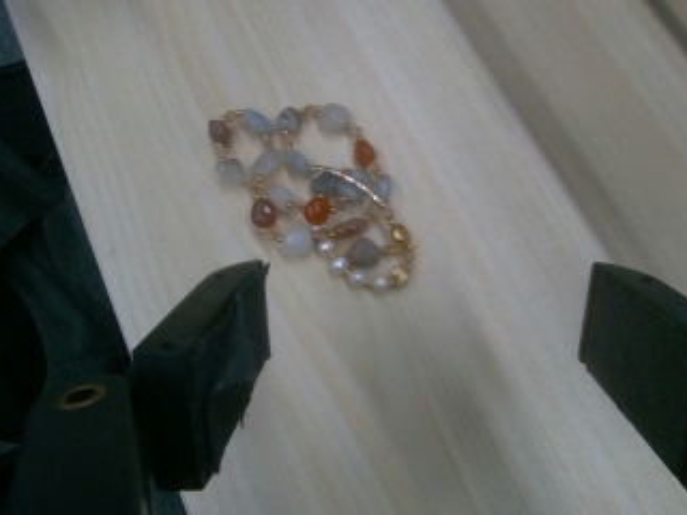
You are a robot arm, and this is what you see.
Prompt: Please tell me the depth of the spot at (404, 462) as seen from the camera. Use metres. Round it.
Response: 0.13 metres

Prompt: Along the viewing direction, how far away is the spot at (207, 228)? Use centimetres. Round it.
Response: 15 centimetres

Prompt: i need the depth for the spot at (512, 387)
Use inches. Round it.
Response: 5 inches

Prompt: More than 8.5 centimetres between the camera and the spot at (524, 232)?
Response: Yes

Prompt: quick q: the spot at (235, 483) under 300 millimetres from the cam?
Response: Yes

